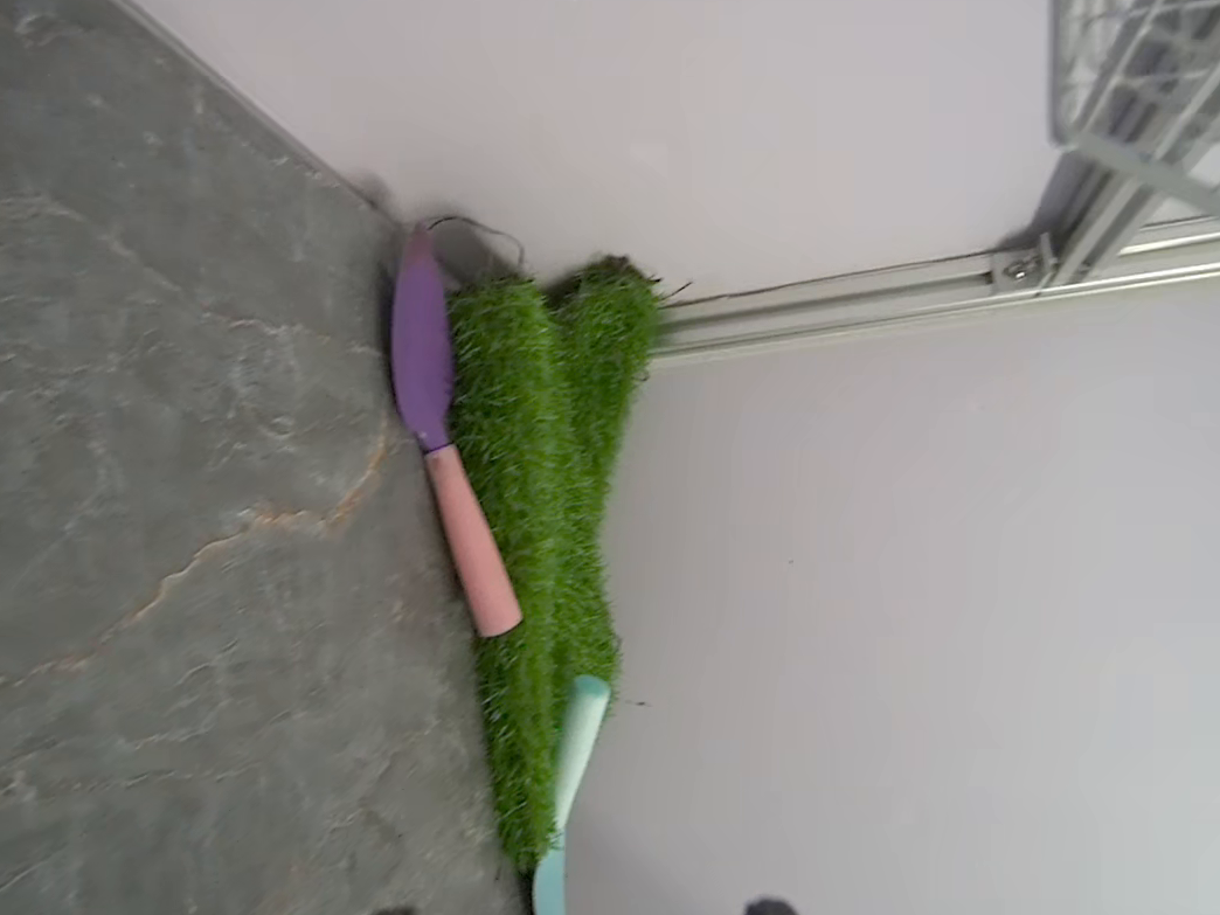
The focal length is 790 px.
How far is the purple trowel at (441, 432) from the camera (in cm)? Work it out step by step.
Physical span ≈ 19.9 cm
Edge pixels: (402, 253), (487, 636)
Apparent span = √((487 - 402)² + (636 - 253)²) = 392 px
Depth = focal length · physical span / apparent span = 790 · 19.9 / 392 = 40.1 cm
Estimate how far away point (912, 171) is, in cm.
45.2
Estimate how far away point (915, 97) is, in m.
0.382
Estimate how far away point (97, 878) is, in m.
0.227
